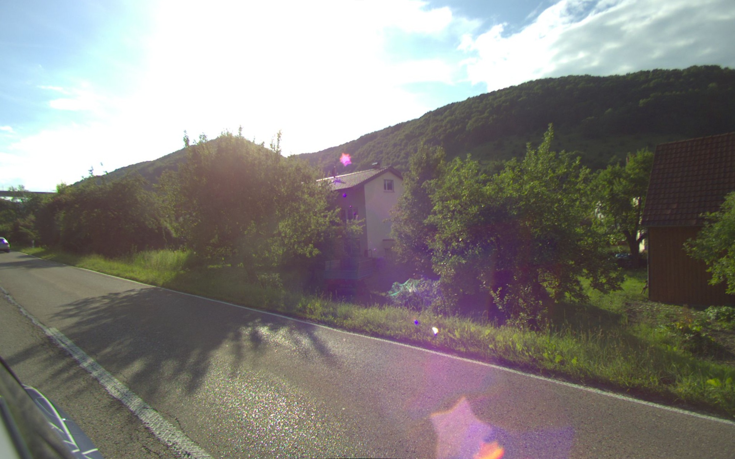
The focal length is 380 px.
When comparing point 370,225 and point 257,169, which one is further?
point 370,225

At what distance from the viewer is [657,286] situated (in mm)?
18527

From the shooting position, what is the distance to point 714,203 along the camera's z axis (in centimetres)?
1711

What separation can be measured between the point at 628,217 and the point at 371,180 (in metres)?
19.5

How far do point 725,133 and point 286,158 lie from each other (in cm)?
2126

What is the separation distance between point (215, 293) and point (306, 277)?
14.9 m

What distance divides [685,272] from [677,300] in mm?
1346

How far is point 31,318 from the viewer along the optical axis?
6.84 m

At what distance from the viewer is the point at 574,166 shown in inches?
354

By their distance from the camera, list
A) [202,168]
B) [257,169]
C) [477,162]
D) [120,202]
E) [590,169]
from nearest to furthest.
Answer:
[477,162], [590,169], [202,168], [257,169], [120,202]

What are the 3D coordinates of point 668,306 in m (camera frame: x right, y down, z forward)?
(13.98, 3.49, 17.39)

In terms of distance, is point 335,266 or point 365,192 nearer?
point 335,266

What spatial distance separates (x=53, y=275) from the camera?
577 inches

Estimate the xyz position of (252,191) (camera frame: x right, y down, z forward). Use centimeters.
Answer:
(-441, -145, 1539)

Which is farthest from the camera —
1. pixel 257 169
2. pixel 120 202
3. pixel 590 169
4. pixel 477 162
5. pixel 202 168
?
pixel 120 202

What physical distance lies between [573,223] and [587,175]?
2.90 meters

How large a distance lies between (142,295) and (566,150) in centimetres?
1111

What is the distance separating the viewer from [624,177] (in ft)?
90.8

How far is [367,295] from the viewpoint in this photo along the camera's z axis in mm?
18619

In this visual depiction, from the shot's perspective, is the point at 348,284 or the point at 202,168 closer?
the point at 202,168

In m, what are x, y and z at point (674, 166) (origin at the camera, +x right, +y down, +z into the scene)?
(15.93, -3.06, 19.44)

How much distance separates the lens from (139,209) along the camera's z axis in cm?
3265

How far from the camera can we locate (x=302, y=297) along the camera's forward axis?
57.6 feet
